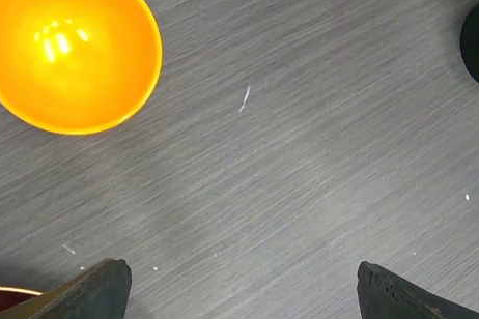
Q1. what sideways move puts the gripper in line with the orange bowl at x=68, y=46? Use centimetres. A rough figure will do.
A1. left 13 cm

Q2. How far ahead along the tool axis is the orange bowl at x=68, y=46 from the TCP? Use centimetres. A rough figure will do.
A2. 20 cm

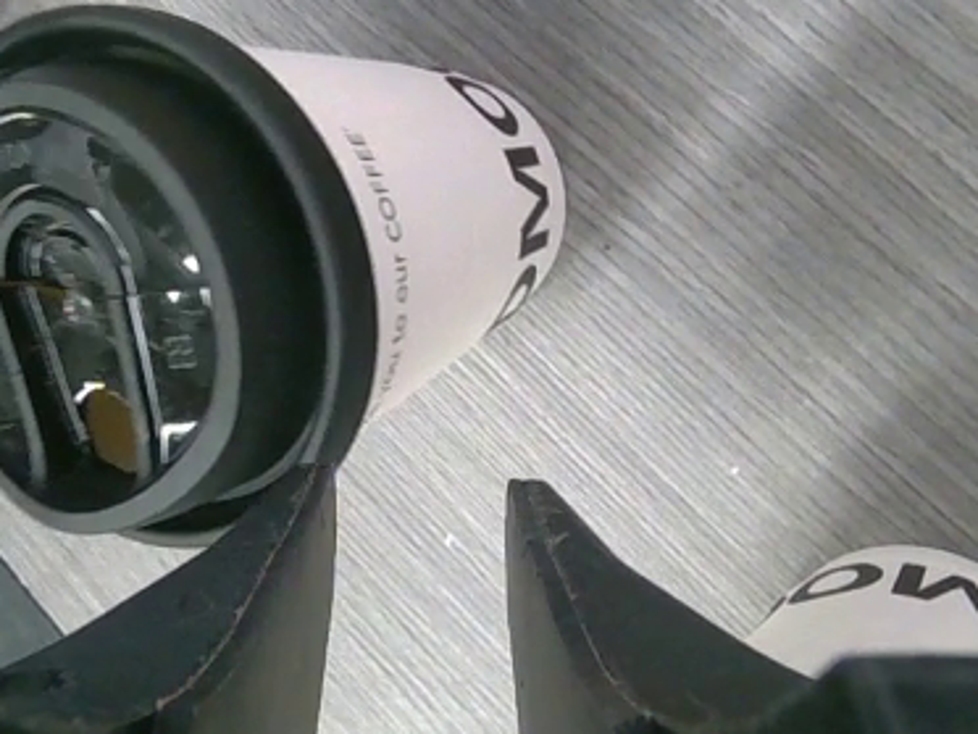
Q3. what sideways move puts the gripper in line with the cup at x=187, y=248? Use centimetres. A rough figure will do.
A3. left 3 cm

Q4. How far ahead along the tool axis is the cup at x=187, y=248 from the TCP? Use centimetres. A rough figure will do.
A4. 2 cm

